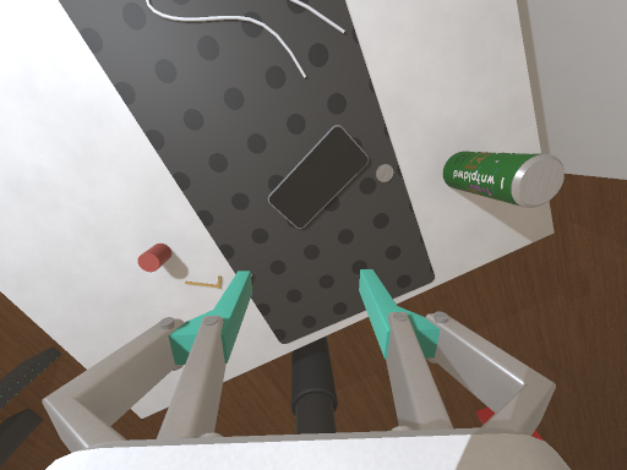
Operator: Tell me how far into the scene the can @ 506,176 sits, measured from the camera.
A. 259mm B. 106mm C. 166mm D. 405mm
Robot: A
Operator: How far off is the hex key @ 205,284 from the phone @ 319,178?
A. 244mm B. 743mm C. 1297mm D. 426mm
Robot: A
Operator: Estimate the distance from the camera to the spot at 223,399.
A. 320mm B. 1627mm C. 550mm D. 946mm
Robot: B
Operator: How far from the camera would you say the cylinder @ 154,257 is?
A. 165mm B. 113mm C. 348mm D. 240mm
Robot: C
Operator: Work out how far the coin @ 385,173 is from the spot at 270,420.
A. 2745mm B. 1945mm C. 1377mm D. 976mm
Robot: B
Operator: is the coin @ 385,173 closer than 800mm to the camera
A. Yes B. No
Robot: A
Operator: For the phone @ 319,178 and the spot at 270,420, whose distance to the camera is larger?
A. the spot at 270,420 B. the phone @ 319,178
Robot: A
